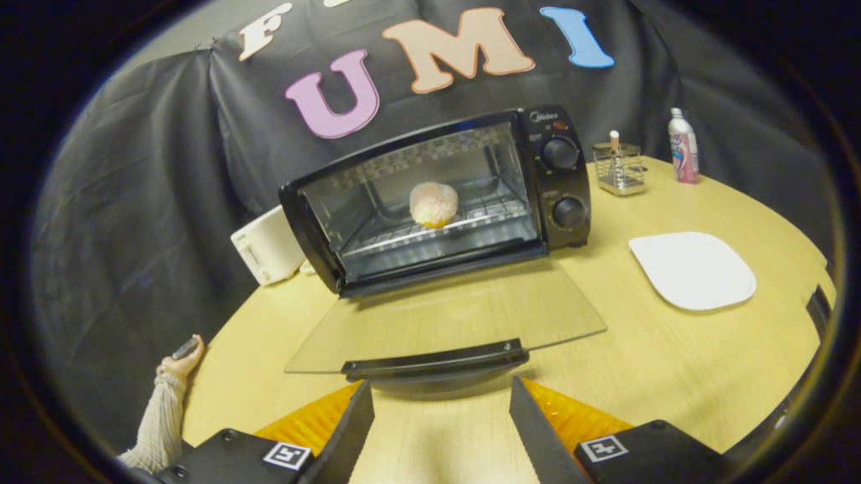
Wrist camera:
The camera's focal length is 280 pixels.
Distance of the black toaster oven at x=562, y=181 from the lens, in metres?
0.258 metres

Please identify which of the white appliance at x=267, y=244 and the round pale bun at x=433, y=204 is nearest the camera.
the round pale bun

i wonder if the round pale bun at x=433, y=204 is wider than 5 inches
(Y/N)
N

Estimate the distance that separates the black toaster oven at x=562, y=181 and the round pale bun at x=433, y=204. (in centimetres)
14.9 centimetres

